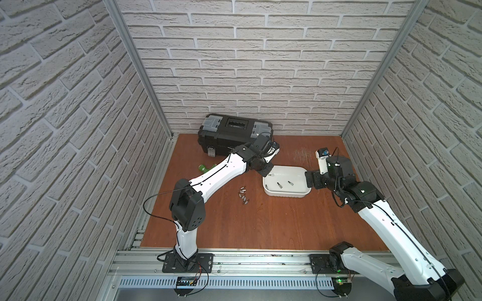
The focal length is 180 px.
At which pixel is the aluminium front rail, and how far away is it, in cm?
(242, 270), 74.1 cm
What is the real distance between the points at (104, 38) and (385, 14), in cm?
111.4
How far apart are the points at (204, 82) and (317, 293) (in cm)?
107.9
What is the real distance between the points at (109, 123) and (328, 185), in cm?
84.9
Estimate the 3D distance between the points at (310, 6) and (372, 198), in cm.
74.3
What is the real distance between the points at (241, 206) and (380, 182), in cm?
71.2
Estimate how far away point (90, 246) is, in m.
0.644
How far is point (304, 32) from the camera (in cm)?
79.1
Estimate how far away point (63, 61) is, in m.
0.529
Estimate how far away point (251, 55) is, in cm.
87.0
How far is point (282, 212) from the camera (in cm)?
90.0
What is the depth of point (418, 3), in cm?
69.1
